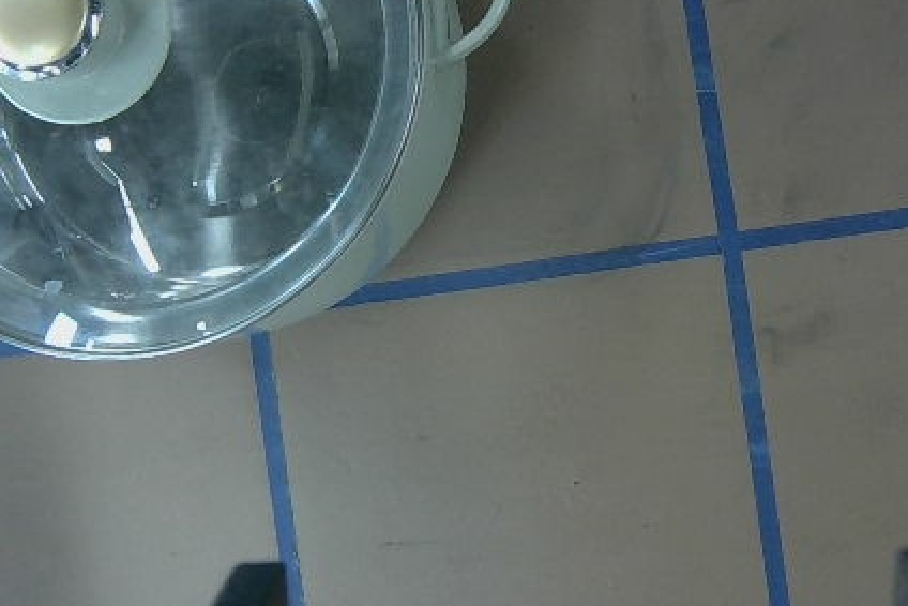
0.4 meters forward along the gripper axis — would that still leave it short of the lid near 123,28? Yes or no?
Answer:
No
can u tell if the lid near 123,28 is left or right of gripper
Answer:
Pretty sure it's left.
